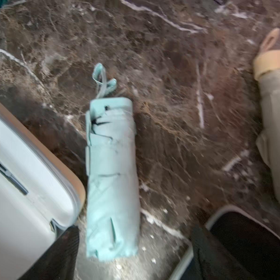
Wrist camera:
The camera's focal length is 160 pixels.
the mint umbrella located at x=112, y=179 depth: 0.163 m
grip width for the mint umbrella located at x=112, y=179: 0.055 m
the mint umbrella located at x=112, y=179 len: 0.201 m
